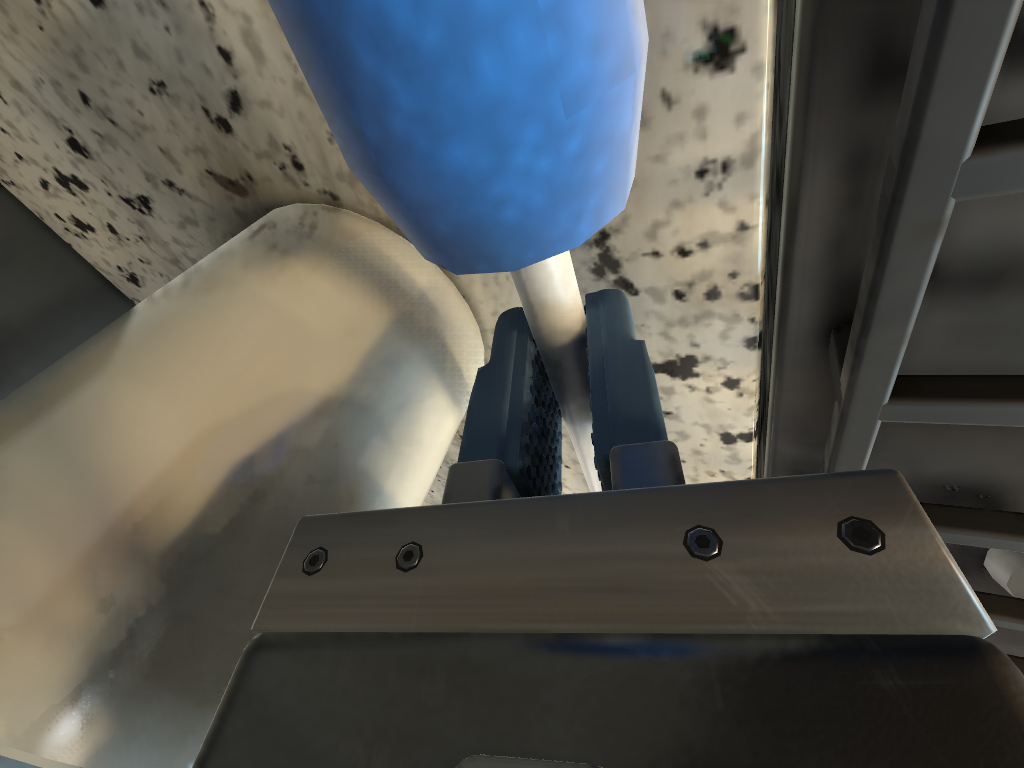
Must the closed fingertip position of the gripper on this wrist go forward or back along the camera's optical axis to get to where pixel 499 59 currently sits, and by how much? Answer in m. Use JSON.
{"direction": "back", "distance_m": 0.080}

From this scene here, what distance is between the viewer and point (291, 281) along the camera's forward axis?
0.460 feet

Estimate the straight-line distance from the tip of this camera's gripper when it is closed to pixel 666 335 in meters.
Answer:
0.055

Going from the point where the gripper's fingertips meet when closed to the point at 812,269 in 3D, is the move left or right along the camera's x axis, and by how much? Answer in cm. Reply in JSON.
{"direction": "right", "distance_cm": 7.1}

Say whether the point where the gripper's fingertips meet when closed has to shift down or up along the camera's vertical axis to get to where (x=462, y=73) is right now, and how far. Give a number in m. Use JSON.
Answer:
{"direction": "up", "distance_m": 0.025}

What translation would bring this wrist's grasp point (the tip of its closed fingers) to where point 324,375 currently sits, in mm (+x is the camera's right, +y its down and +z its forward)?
(-73, 8, 0)

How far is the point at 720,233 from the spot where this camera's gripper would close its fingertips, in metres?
0.057

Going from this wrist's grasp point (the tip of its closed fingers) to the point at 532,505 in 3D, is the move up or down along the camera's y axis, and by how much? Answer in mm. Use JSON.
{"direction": "down", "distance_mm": 29}

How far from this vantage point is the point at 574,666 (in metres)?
0.051

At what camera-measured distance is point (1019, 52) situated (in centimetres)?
8.6

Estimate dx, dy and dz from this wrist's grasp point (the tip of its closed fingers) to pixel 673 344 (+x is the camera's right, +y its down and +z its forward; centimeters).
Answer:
(4.4, -0.5, 3.8)

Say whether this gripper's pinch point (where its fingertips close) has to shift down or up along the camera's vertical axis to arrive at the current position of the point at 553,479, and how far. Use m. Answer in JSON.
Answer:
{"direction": "down", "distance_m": 0.035}

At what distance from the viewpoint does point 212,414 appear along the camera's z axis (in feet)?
0.363

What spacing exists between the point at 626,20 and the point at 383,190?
1.56 inches

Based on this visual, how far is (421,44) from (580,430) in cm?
10.4

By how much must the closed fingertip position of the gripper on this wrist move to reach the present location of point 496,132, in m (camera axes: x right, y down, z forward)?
(-0.020, -0.021, -0.075)

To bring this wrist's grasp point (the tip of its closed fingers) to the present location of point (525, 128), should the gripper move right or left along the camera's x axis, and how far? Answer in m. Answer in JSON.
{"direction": "left", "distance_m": 0.016}

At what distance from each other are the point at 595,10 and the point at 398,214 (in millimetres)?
39

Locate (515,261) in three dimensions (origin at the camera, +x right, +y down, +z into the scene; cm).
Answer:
(0.1, -2.0, 7.1)

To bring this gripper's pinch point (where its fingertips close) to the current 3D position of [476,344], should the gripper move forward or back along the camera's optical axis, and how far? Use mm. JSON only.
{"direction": "forward", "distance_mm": 62}
